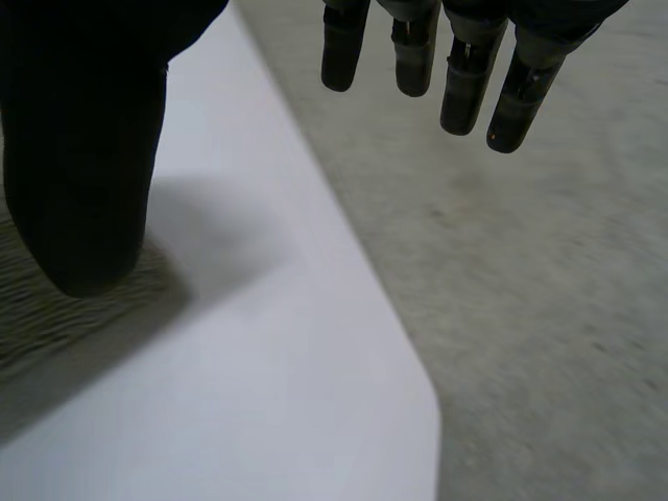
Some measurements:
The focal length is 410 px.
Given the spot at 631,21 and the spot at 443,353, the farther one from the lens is the spot at 443,353.
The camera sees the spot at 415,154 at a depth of 49.9 cm.
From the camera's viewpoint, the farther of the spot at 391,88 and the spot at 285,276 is the spot at 391,88.
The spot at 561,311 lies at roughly 49.1 cm from the camera.
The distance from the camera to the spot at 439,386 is 56.8 cm.
